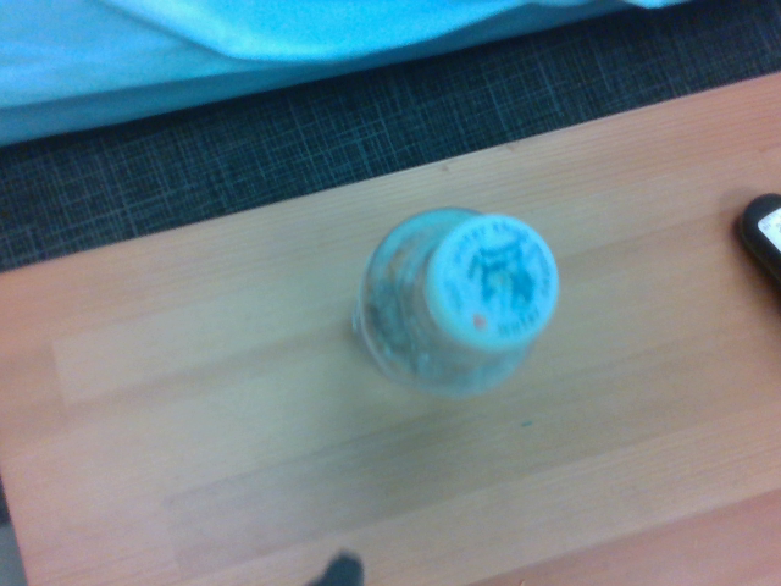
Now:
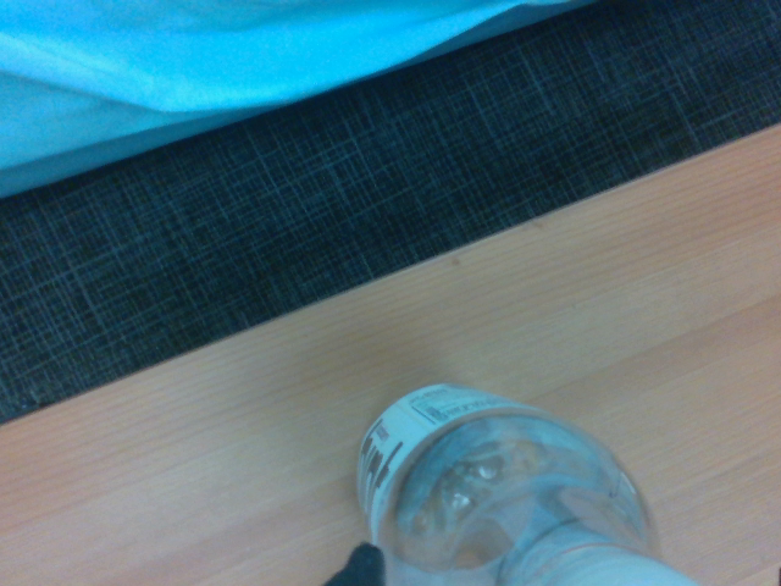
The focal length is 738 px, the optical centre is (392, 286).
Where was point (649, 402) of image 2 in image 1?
[578, 292]
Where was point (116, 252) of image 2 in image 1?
[165, 196]
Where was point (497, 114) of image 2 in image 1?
[512, 110]
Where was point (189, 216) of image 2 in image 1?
[232, 172]
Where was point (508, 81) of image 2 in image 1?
[524, 82]
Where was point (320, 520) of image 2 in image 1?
[321, 346]
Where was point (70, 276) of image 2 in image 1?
[122, 212]
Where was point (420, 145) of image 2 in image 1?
[440, 131]
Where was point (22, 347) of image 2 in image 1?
hidden
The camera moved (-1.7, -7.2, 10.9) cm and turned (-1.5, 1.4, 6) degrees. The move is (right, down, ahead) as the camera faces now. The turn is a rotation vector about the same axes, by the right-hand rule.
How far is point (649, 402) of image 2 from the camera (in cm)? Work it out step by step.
Match in image 1: (578, 292)
Lens distortion: small
With the camera's turn undone = (578, 292) rotated by (1.5, -1.4, -6) degrees = (558, 254)
Disparity in y = 254 - 402 = -148 px
Pixels from centre = 254 - 286 = -32 px
Depth = (focal length × move down - pixels from centre × move ahead) / disparity = (738 × (-7.2) - (-32) × 10.9) / (-148) = (-5313.6 - (-348.8)) / (-148) = -4964.8 / (-148) = 33.5 cm
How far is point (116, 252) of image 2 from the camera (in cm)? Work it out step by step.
Match in image 1: (165, 196)
Lens distortion: small
With the camera's turn undone = (165, 196) rotated by (1.5, -1.4, -6) degrees = (135, 201)
Disparity in y = 201 - 252 = -51 px
Pixels from centre = 201 - 286 = -85 px
Depth = (focal length × move down - pixels from centre × move ahead) / disparity = (738 × (-7.2) - (-85) × 10.9) / (-51) = (-5313.6 - (-926.5)) / (-51) = -4387.1 / (-51) = 86.0 cm
